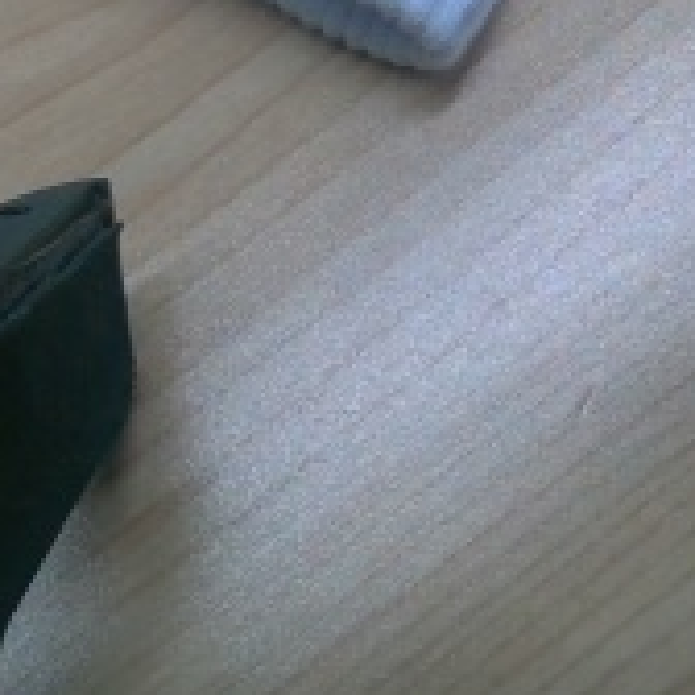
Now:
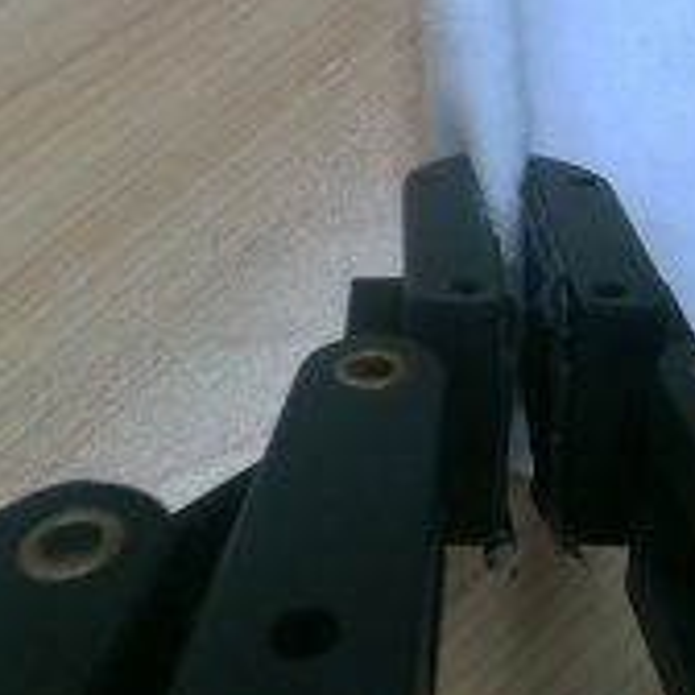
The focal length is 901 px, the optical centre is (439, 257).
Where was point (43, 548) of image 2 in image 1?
on the gripper
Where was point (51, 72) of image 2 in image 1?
out of view
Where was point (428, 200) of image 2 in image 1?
on the gripper
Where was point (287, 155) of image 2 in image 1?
out of view
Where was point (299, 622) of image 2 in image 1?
on the gripper
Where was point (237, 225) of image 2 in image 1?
out of view
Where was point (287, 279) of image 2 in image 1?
out of view
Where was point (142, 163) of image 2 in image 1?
out of view
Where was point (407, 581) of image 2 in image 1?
on the gripper
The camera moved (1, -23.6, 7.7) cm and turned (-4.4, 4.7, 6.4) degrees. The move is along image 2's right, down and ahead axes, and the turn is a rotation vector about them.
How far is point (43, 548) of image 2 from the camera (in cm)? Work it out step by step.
In image 1: it moves with the camera, so can't triangulate
Depth by eye: about 6.0 cm
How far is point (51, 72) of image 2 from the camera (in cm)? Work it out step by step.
In image 1: out of view, so can't triangulate
Depth by eye: about 12.1 cm
